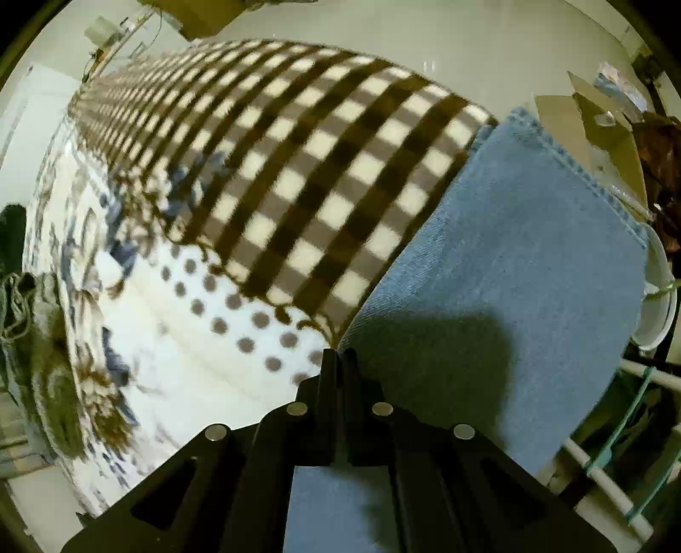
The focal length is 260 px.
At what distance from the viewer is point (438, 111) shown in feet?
0.337

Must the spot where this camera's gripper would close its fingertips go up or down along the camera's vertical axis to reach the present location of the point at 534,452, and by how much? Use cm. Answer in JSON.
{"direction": "down", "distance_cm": 5.2}

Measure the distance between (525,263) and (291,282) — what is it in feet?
0.349

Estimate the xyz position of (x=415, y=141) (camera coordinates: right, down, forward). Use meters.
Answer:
(0.036, -0.068, 0.105)

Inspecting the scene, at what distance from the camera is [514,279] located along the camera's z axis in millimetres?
96

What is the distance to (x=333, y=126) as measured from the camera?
0.111 metres

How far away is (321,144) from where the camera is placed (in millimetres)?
112

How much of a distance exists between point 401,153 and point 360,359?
0.094m

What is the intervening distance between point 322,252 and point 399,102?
87mm

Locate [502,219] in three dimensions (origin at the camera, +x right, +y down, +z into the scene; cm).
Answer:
(7.3, -3.0, 9.6)

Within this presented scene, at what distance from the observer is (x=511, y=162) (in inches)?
3.73

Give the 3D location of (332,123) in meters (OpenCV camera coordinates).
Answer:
(-0.003, -0.081, 0.111)

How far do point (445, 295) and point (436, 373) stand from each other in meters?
0.033

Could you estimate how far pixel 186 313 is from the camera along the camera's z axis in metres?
0.129

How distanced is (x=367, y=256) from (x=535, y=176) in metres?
0.095

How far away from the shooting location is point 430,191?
0.105 metres

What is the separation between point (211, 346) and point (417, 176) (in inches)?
5.21

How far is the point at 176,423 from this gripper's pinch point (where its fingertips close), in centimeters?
12.2

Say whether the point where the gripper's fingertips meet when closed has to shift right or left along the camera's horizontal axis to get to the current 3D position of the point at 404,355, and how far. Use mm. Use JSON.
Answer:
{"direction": "right", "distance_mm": 26}

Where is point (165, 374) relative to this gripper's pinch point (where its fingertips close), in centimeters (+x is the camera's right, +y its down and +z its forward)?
(-11.1, 1.9, 0.5)

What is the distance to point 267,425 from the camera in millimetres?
62

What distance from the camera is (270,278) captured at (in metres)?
0.119
